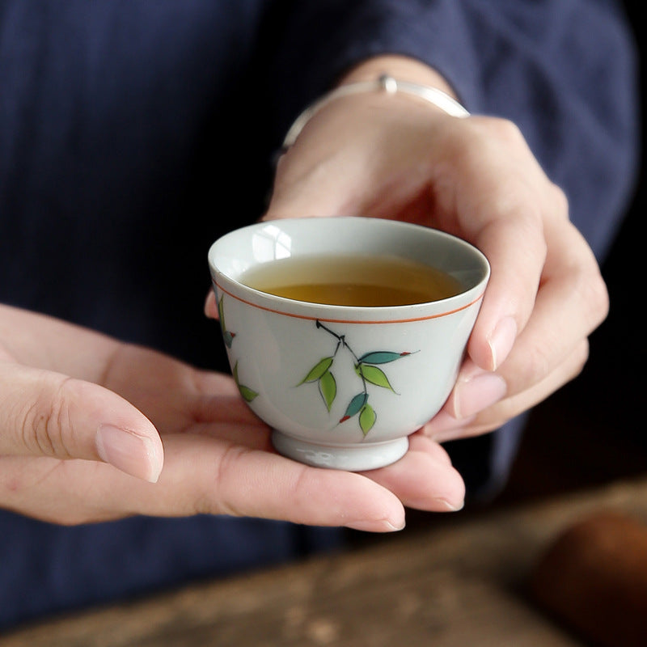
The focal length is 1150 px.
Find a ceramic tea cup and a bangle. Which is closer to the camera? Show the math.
Ceramic tea cup: pixel (337, 345), depth: about 26.9 cm
Bangle: pixel (370, 87), depth: about 36.1 cm
Depths: 26.9 < 36.1
Closer to the camera: ceramic tea cup
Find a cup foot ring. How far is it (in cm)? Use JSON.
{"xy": [341, 454], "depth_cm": 30.0}
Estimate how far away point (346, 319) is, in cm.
26.4
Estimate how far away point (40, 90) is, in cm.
40.0
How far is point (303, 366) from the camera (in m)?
0.275
